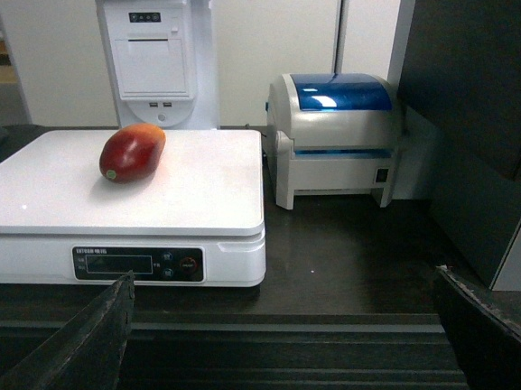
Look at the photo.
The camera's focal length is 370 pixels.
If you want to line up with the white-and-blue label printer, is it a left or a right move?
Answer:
Right.
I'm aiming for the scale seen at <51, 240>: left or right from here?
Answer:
Left.
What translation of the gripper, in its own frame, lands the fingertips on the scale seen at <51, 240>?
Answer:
Left by 8.0 inches, down by 5.6 inches and forward by 8.5 inches.
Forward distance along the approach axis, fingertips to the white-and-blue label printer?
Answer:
15.5 inches.
